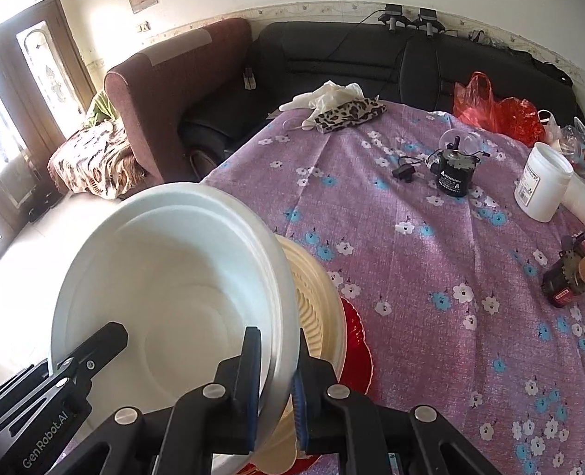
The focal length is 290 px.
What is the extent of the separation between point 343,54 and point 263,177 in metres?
1.180

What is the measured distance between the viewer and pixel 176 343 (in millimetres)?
153

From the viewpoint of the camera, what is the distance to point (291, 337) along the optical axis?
0.306 ft

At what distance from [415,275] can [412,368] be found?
11.0 centimetres

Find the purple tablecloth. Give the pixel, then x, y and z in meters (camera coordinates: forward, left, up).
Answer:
(437, 304), at (0.281, -0.162, -0.070)

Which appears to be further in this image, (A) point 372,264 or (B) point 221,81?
(B) point 221,81

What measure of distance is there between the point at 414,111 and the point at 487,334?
520mm

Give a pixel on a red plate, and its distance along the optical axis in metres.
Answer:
(356, 350), 0.218 metres

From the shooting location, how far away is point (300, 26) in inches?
49.94

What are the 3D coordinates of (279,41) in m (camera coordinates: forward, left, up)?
(1.313, 0.045, 1.093)

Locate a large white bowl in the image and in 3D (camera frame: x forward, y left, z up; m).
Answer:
(177, 285), at (0.162, 0.070, -0.029)

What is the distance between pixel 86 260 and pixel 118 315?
41mm

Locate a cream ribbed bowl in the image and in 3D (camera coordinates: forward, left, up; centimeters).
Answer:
(314,308), at (14.6, -1.2, -3.7)

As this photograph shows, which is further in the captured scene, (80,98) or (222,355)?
(80,98)

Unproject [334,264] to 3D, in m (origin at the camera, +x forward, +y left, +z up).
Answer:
(0.328, -0.049, -0.031)

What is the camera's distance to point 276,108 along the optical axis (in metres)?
1.457

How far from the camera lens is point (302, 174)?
0.444 metres

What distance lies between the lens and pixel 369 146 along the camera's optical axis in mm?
484

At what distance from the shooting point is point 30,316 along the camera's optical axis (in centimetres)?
114.9

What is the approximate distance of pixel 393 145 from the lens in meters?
0.488

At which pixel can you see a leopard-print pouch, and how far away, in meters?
[349,113], 0.535 meters

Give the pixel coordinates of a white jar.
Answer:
(543, 190)

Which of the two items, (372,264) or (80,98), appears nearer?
(372,264)
